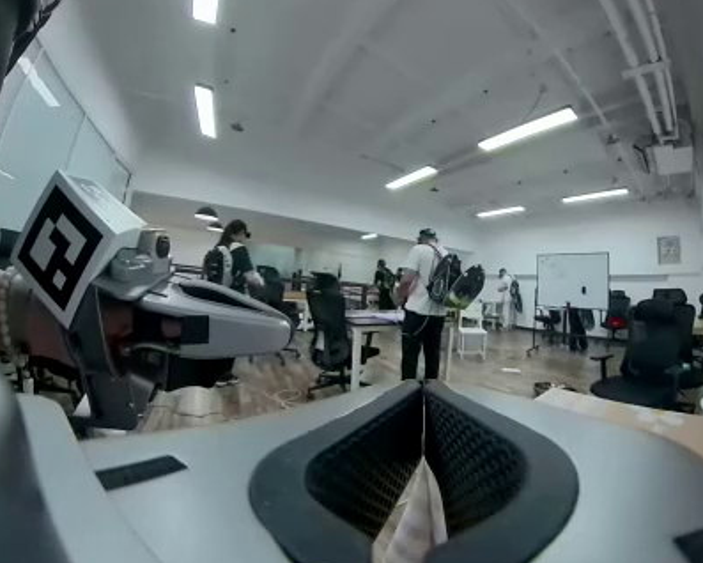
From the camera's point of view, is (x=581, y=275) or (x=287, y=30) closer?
(x=287, y=30)

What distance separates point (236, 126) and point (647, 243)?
7.325m

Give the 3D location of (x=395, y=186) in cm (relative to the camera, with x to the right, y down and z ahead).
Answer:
(71.5, -163.3, 438.6)

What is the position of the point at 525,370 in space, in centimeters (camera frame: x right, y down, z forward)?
(226.3, 130.7, 306.5)

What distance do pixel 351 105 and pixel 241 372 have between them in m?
3.778

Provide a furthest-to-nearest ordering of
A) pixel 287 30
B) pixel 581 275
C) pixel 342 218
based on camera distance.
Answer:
pixel 342 218 → pixel 581 275 → pixel 287 30

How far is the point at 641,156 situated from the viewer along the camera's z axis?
1859 millimetres

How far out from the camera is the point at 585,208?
4.150 meters

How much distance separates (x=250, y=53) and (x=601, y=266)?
19.063 ft

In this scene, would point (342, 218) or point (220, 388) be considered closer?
point (220, 388)

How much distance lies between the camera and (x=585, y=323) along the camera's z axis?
3.622m

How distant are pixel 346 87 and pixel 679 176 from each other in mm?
5802

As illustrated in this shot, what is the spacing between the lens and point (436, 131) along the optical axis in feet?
11.851

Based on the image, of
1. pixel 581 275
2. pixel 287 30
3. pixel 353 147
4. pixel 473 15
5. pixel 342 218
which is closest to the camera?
pixel 473 15

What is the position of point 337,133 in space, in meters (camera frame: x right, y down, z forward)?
(-0.353, -2.543, 4.330)

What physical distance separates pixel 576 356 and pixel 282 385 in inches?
171.53

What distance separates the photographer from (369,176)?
5422 millimetres

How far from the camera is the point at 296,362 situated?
3.470 meters

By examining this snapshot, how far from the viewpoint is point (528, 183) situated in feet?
14.176

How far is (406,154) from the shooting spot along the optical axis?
4538mm

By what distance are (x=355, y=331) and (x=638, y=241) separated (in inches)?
223.34

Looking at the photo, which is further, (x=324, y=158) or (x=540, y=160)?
(x=324, y=158)

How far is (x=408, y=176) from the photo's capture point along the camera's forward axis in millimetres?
3987
